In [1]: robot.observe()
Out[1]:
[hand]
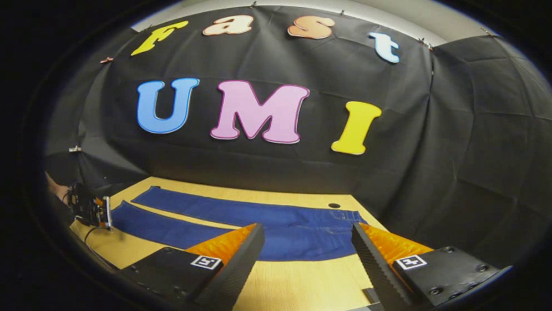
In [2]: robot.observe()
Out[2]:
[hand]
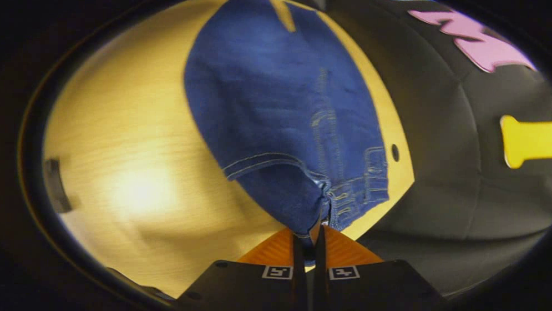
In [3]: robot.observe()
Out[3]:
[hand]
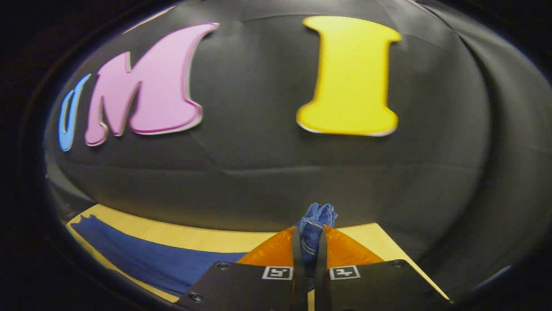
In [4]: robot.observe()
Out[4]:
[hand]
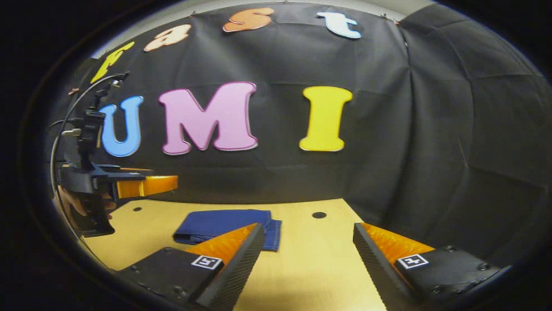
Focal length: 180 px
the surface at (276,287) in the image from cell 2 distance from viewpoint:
2.3 inches.
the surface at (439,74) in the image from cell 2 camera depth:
9.4 inches.
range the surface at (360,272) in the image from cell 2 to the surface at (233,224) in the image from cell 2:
4.9 inches.
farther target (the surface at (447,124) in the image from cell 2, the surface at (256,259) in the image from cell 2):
The surface at (447,124) in the image from cell 2.
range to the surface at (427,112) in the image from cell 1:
25.7 inches.
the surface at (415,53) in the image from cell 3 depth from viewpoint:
9.3 inches.
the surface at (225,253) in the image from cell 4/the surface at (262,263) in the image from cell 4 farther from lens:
The surface at (262,263) in the image from cell 4.
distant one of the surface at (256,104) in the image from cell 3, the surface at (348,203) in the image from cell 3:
The surface at (348,203) in the image from cell 3.
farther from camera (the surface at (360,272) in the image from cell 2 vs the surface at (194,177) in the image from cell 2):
The surface at (194,177) in the image from cell 2.
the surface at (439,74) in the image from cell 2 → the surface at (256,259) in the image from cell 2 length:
20.1 inches.
